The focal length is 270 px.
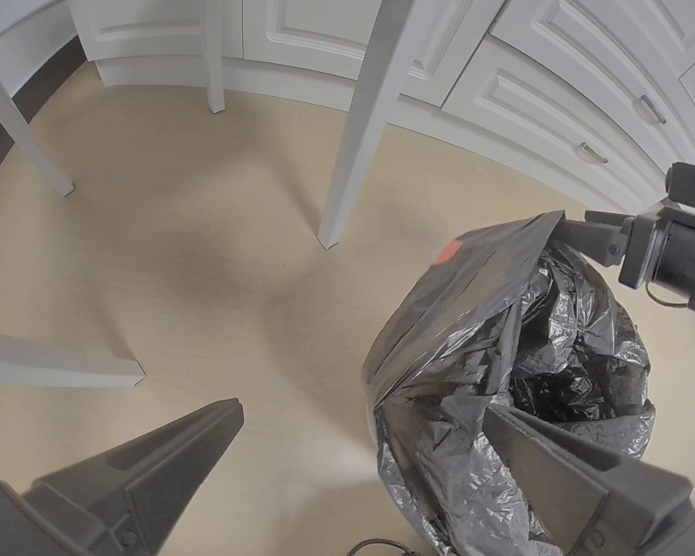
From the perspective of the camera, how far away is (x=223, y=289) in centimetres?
34.9

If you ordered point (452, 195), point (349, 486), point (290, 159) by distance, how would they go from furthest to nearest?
point (452, 195), point (290, 159), point (349, 486)

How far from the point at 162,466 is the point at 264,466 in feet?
1.02

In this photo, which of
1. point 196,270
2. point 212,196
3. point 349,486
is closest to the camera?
point 349,486

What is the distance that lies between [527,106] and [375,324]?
527mm

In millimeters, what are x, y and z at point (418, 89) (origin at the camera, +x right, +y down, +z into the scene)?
(133, -365, 436)

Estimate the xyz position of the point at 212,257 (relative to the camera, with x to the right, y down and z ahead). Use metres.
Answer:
(-0.194, -0.029, 0.360)

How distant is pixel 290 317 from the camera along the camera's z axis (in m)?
0.36

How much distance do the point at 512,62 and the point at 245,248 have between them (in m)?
0.56

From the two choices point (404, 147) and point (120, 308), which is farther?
point (404, 147)

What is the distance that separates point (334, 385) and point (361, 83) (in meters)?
0.33

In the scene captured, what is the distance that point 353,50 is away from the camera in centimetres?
38.0

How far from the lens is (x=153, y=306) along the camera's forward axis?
31.9 cm

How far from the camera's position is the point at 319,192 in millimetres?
435

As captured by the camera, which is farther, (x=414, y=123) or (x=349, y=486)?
(x=414, y=123)

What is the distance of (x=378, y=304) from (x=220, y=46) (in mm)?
502

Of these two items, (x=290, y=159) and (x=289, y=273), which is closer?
(x=289, y=273)

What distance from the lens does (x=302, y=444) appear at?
306 millimetres

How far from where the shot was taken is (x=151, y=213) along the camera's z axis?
35.9 centimetres

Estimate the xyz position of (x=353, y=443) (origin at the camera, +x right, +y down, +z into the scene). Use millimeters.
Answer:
(7, 219, 318)

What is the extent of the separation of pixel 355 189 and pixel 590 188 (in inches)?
29.95

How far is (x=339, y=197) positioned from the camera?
287 millimetres

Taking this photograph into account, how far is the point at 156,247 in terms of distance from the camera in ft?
1.13
